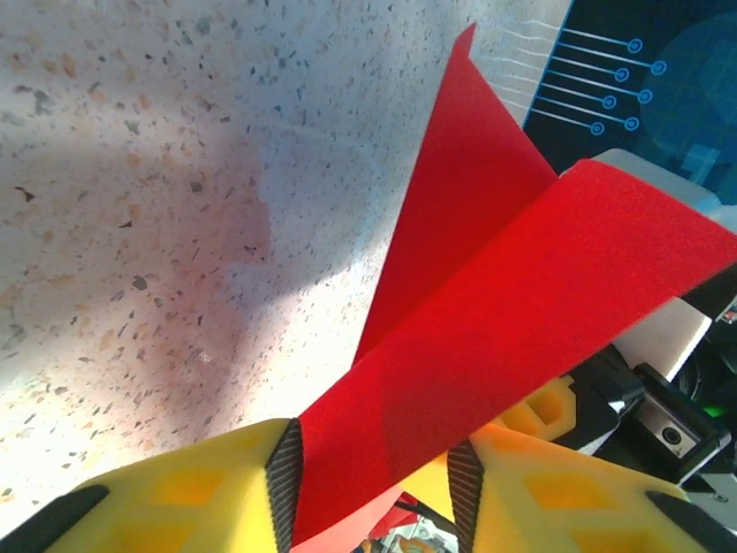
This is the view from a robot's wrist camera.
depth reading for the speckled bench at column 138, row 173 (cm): 9.3
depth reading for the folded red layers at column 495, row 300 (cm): 8.8
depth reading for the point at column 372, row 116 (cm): 18.1
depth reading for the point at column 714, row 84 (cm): 56.5
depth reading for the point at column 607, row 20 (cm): 57.8
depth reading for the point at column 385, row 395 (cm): 9.4
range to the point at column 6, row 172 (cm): 7.0
